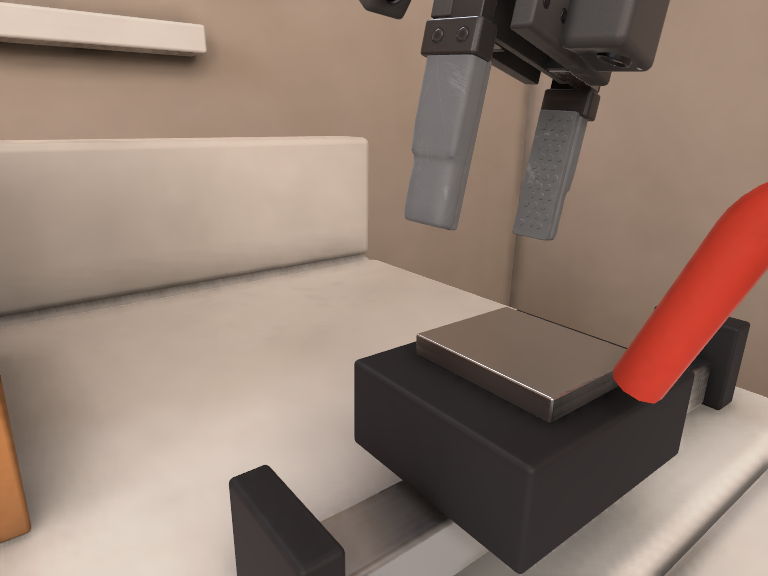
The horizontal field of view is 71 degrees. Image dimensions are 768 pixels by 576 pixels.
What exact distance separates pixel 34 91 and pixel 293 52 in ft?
1.35

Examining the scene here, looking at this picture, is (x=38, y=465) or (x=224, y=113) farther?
(x=224, y=113)

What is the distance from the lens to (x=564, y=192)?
0.23 metres

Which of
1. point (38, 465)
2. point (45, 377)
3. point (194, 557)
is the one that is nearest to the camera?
point (194, 557)

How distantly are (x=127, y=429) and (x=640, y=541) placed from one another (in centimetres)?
26.6

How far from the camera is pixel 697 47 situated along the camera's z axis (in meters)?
1.04

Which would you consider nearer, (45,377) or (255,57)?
(45,377)

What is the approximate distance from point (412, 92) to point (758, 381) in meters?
0.91

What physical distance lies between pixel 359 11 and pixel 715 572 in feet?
3.40

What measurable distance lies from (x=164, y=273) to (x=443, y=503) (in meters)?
0.42

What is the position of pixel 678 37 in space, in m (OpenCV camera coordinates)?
(0.587, -0.499, 1.063)

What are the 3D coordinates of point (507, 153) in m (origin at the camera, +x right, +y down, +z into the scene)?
(0.316, -0.344, 1.366)

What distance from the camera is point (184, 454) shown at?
0.28 meters

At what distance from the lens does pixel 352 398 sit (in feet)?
1.11

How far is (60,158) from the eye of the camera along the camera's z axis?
0.45 m

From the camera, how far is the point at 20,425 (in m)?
0.30

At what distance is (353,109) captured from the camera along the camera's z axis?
105.5 centimetres

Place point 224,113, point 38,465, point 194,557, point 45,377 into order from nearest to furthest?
point 194,557
point 38,465
point 45,377
point 224,113

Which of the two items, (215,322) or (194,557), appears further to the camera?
(215,322)

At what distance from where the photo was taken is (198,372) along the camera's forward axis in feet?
1.21

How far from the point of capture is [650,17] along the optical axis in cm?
17.1

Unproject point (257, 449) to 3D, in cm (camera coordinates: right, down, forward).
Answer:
(-6.8, 8.6, 28.5)

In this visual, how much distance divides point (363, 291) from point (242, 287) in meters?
0.12
